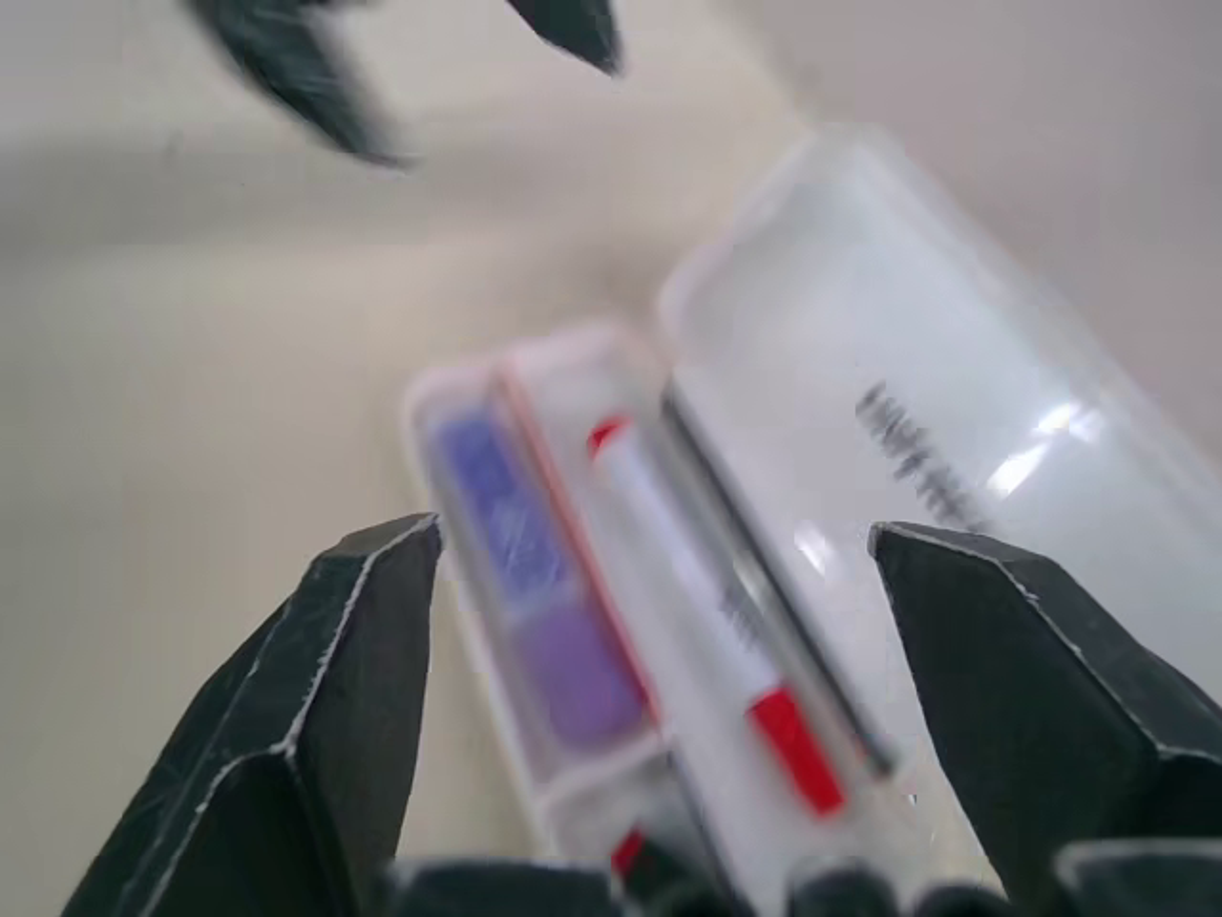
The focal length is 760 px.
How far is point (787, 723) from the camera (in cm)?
20.2
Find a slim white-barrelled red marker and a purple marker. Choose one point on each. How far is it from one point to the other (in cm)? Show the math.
Slim white-barrelled red marker: at (621, 457), depth ≈ 25.0 cm
Purple marker: at (575, 663), depth ≈ 21.0 cm
Gap in the image plane ≈ 5.9 cm
Depth gap = 25.0 - 21.0 = 4.0 cm
Total distance = sqrt(gap in the image plane^2 + depth gap^2) = sqrt(5.9^2 + 4.0^2) = 7.1 cm
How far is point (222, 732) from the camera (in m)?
0.06
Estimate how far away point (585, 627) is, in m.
0.22
